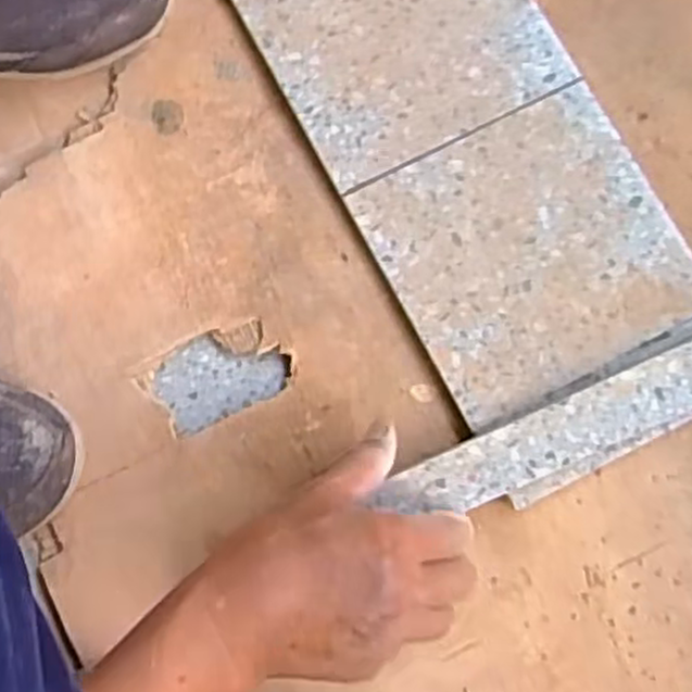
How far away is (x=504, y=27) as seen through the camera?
51.1 centimetres

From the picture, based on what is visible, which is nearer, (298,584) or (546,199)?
(298,584)

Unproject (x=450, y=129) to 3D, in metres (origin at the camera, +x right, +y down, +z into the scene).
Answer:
(0.066, -0.139, 0.504)

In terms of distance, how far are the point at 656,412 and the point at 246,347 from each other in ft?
0.81

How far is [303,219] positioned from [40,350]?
18.6cm

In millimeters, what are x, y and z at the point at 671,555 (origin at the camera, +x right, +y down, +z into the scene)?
(188, 119, 506)

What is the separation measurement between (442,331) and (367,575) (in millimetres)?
162

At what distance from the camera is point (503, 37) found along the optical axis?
1.675 feet

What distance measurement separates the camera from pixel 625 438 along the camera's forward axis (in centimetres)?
49.3

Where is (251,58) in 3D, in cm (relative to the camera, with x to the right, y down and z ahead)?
(-6.4, -19.5, 51.3)

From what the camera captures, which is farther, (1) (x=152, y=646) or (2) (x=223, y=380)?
(2) (x=223, y=380)

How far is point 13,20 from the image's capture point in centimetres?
44.4

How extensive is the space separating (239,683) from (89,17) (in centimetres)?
38.4

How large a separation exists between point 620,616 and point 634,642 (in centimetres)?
1.5

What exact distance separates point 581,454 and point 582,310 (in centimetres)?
8.6

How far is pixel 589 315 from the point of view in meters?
0.50

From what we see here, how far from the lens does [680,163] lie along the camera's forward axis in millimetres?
527

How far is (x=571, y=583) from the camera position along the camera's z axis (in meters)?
0.50

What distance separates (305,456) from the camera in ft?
1.62

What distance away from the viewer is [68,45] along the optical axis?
18.34 inches

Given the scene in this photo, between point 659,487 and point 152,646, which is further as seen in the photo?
point 659,487
